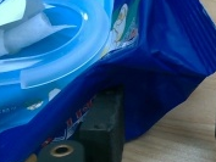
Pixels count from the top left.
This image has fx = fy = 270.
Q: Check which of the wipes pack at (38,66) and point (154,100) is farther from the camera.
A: the wipes pack at (38,66)
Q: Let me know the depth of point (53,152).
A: 69 mm
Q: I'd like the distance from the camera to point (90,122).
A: 74 mm
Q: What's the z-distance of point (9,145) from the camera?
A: 102 mm
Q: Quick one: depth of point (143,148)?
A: 119 mm
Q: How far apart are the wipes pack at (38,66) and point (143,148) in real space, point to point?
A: 64 mm
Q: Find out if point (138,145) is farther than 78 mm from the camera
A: yep
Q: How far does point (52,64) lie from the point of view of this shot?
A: 134 mm
